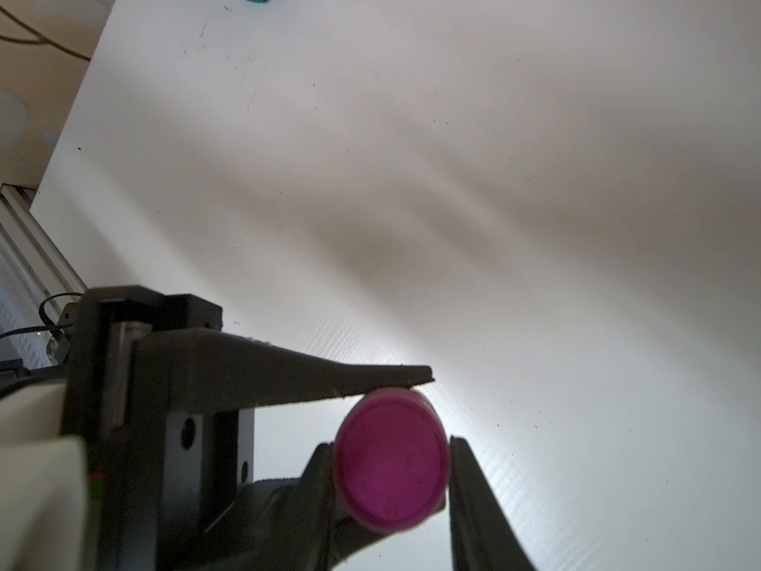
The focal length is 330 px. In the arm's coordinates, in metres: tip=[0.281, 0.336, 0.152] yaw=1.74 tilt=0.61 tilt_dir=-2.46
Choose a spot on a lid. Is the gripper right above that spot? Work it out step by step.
Lid: at (391, 459)
Where the gripper would land: (385, 466)
Offset right in the picture ≈ 0.005 m
Offset up in the picture ≈ 0.007 m
Picture right, in the arm's axes = (cos(yaw), sin(yaw)) = (cos(1.74), sin(1.74)) = (-0.168, 0.986)
Picture up, in the arm's axes = (-sin(yaw), cos(yaw)) = (-0.986, -0.168)
Move = offset right × picture right + offset up × picture up = 0.005 × (-0.168, 0.986) + 0.007 × (-0.986, -0.168) = (-0.008, 0.004) m
Target = tip + move = (0.281, 0.336) + (-0.008, 0.004) = (0.273, 0.340) m
Distance to move = √((-0.008)² + 0.004²) = 0.009 m
Lined up (within 0.02 m)? 0.009 < 0.02, so yes
